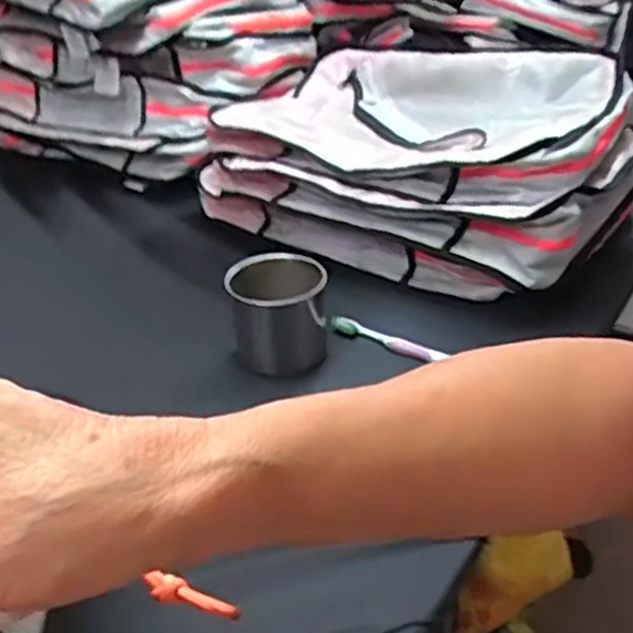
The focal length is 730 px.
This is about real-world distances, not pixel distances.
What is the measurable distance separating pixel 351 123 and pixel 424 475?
0.887 m

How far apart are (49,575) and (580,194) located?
2.321ft

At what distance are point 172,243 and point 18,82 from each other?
50.0cm

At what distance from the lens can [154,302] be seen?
93.0 cm

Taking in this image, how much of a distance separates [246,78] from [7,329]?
0.528 m

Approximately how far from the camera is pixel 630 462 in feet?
0.951

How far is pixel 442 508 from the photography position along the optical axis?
266 mm

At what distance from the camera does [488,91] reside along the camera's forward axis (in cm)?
104.5

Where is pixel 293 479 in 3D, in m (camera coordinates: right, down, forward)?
(-0.007, 0.050, 0.225)

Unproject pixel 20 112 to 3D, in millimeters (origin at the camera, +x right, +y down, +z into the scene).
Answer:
(-512, -353, 1284)

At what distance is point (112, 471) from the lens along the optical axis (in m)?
0.197

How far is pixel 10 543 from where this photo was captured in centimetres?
18.4

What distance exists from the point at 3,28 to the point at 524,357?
3.982 feet

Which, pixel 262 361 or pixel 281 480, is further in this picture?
pixel 262 361

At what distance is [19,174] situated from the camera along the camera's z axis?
1.254m

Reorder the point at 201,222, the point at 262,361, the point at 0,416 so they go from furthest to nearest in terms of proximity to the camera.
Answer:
the point at 201,222 > the point at 262,361 > the point at 0,416

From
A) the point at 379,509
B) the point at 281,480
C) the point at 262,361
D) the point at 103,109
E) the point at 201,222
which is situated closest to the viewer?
the point at 281,480

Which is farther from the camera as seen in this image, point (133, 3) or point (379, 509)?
point (133, 3)

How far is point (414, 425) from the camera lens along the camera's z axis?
0.828 feet

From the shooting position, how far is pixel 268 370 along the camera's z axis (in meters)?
0.749

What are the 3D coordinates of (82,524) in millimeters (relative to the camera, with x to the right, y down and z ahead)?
(-61, 54, 191)

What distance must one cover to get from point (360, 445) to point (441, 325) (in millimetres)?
587

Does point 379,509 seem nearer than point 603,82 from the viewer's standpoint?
Yes
